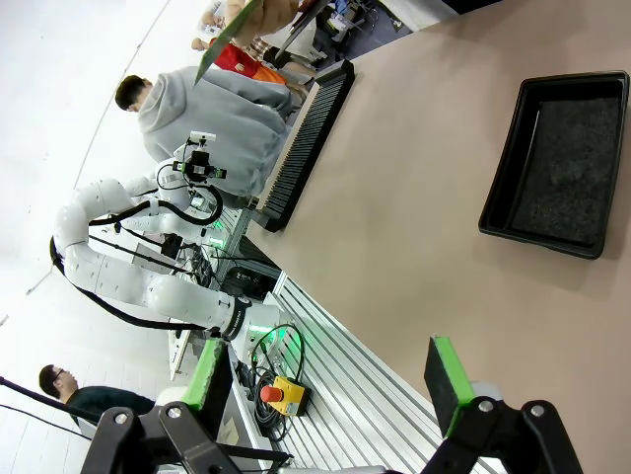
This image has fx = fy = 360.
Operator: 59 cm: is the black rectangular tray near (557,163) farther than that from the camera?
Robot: no
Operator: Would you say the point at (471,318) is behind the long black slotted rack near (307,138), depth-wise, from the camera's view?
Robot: no
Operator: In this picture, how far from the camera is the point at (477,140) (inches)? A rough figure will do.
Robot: 16 in
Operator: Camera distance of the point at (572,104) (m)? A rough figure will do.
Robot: 0.28 m
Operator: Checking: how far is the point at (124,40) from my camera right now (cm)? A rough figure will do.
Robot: 381 cm
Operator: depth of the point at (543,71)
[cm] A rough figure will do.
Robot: 34 cm
